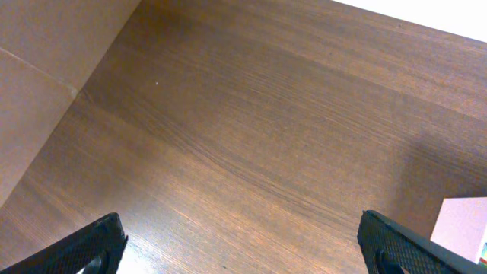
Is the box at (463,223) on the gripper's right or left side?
Looks like right.
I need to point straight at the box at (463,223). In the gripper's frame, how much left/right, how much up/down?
Go 28.3 cm right and 16.7 cm down.
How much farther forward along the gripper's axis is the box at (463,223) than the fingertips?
Approximately 16.6 cm.
